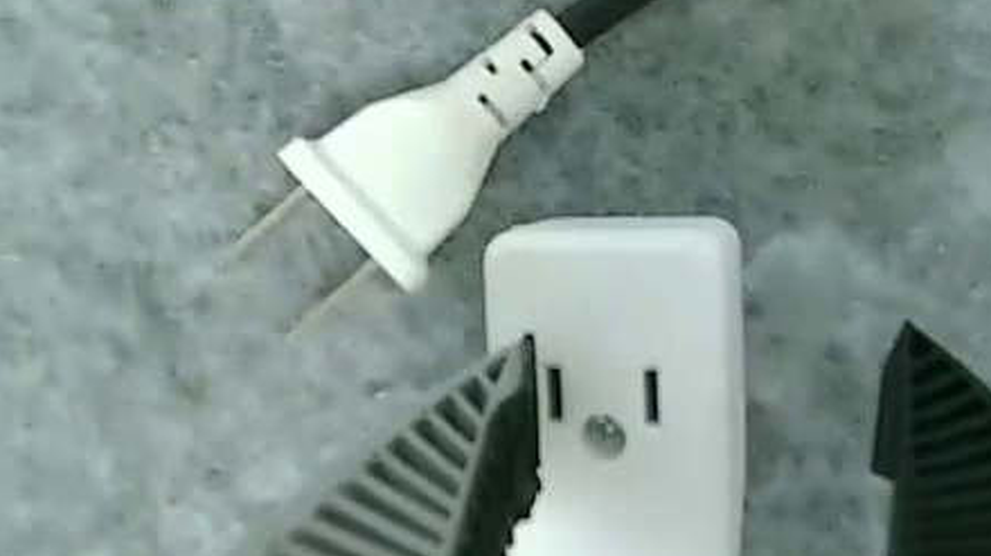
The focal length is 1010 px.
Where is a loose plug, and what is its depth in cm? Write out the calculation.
Location: (411, 154)
Opposite edges: (379, 102), (450, 235)
Span in the image = sqrt((450 - 379)^2 + (235 - 102)^2) = 151 px
Real span: about 1.9 cm
Distance = focal length * real span / span in the image = 1010 * 1.9 / 151 = 12.7 cm
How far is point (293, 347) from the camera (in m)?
0.136
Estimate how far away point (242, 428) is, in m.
0.136
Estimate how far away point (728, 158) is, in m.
0.140
